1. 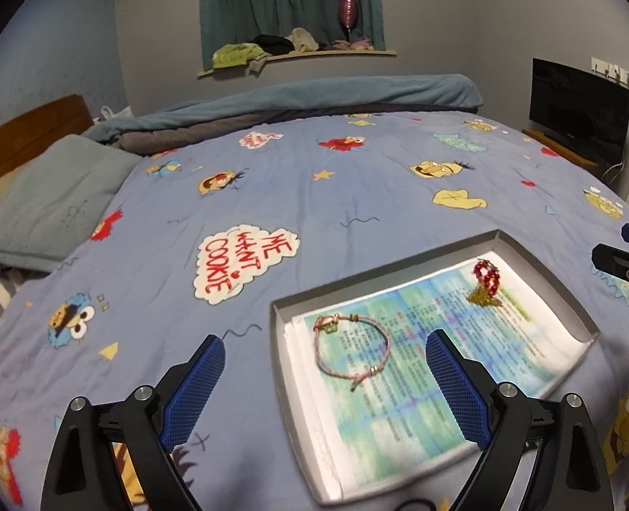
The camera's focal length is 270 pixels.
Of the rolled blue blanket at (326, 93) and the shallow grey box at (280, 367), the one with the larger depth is the rolled blue blanket.
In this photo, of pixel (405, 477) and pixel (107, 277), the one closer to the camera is pixel (405, 477).
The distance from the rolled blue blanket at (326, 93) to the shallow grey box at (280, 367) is 107.0 centimetres.
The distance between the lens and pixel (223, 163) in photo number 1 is 67.4 centimetres.
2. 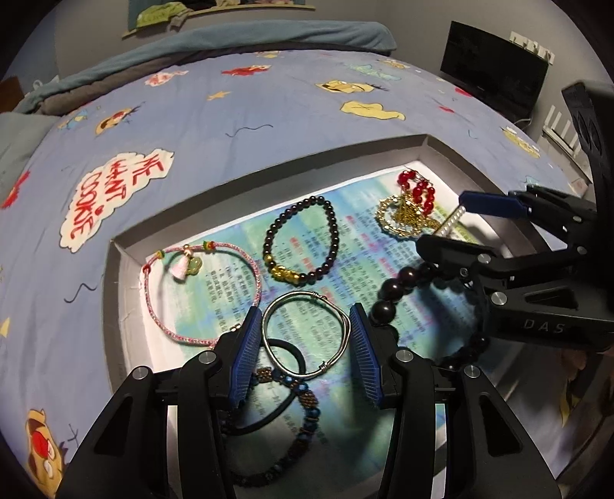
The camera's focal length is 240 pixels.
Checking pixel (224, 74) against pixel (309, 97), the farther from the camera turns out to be pixel (224, 74).
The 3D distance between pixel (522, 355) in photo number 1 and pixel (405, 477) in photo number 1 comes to 15.9 centimetres.
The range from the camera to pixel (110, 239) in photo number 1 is 43.7 centimetres.
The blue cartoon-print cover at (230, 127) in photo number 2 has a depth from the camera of 25.4 centimetres.
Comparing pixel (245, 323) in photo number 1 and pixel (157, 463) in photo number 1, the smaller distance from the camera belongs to pixel (157, 463) in photo number 1.
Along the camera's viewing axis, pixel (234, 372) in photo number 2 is 7.3 centimetres out.
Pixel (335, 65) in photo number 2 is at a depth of 50.8 centimetres.
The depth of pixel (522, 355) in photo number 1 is 18.6 centimetres.
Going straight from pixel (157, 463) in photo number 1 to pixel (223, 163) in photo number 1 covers 73.2 centimetres.
